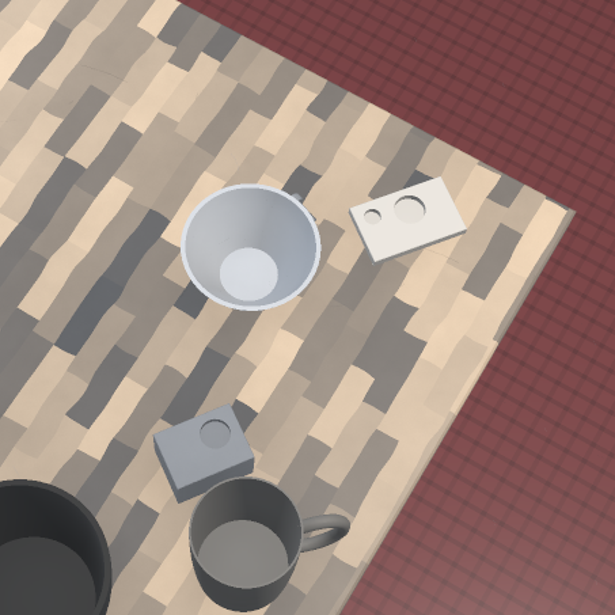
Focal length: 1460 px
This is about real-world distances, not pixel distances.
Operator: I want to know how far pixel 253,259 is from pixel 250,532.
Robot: Around 232 millimetres
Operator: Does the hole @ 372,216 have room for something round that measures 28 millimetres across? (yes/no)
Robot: No
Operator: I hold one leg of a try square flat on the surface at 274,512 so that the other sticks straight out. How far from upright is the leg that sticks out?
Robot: Around 88°
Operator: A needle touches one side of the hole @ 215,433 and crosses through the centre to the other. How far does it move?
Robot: Around 24 millimetres
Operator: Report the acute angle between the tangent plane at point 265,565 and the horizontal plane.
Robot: Around 0°
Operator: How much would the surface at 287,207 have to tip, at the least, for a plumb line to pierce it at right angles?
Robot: Around 65°
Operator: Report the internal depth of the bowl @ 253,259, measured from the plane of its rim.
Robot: Around 53 millimetres
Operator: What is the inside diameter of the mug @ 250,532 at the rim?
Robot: Around 77 millimetres
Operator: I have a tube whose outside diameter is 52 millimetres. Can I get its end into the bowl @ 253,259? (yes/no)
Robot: Yes
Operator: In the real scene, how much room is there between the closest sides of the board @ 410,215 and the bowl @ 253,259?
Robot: Around 60 millimetres
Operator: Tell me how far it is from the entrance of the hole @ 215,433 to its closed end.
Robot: Around 6 millimetres
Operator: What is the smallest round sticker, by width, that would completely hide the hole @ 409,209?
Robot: Around 27 millimetres
